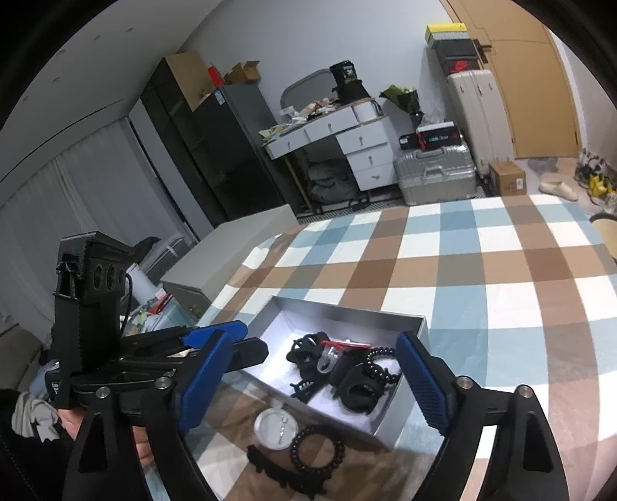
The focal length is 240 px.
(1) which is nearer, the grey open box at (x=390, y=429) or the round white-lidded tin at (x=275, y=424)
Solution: The grey open box
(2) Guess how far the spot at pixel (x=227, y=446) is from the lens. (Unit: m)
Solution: Around 0.19 meters
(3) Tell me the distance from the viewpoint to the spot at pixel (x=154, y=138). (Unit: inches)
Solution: Around 86 inches
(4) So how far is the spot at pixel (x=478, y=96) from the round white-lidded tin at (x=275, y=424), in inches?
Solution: Around 63 inches
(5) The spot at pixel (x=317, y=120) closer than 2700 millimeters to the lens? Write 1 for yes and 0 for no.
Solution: 1
